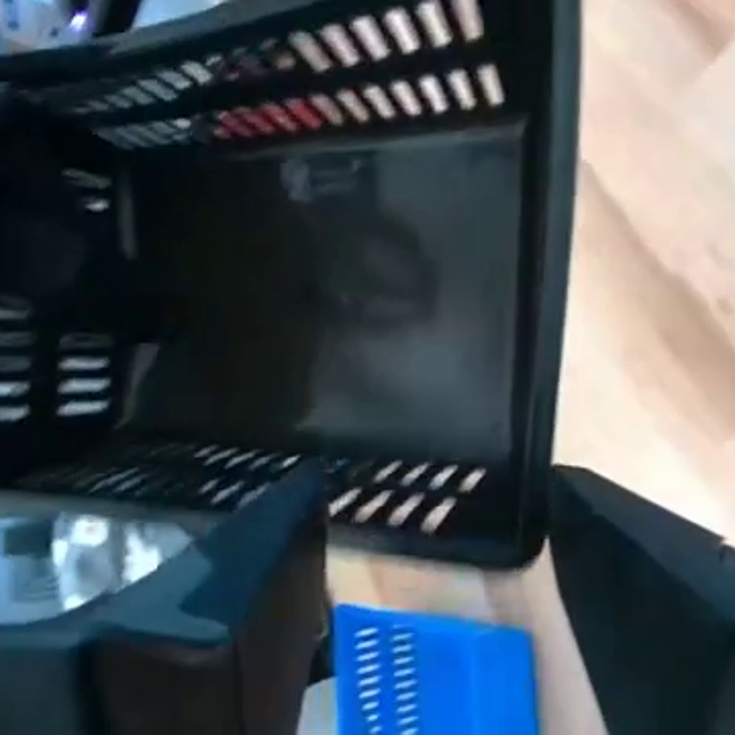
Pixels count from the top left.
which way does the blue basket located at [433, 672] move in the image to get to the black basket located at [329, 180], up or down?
up

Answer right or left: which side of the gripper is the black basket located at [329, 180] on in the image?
left

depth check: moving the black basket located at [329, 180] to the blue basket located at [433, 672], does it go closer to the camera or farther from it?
farther

